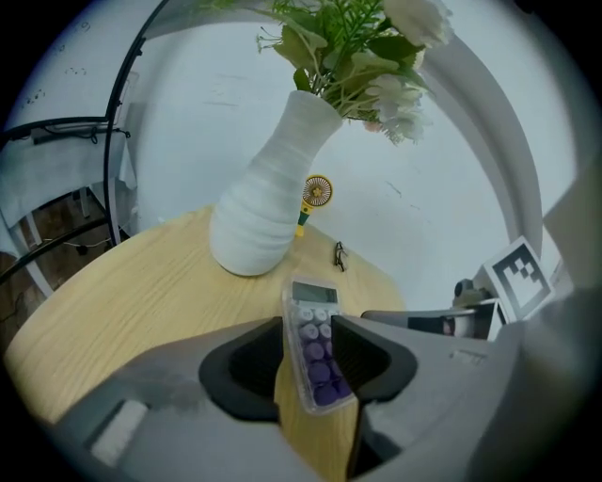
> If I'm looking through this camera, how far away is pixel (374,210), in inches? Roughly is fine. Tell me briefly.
Along the camera's viewing axis, pixel (374,210) is 16 inches out.
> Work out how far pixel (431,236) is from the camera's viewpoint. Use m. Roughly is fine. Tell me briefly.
The distance between the lens and pixel (431,236) is 0.41 metres.
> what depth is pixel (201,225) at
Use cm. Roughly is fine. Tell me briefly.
Pixel (201,225) is at a depth of 19 centimetres.
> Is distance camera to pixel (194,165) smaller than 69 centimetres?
Yes.
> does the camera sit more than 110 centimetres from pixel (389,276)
No.
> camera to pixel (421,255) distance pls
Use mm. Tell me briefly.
Seen from the camera, pixel (421,255) lies at a depth of 441 millimetres.
